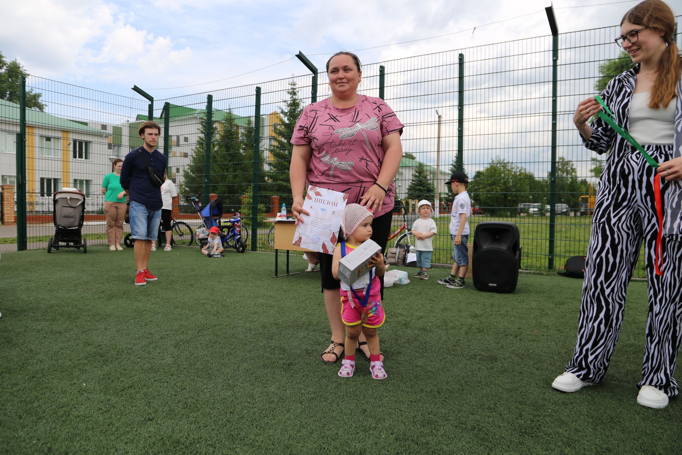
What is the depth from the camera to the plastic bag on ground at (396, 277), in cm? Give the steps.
Edge pixels: (383, 279), (407, 275)
Physical size across the line of sight ≈ 29.4 cm
Apparent size = sqrt((407 - 383)^2 + (279 - 275)^2) = 24 px
Focal length ≈ 430 px
Depth = focal length * physical size / apparent size = 430 * 29.4 / 24 = 526.8 cm
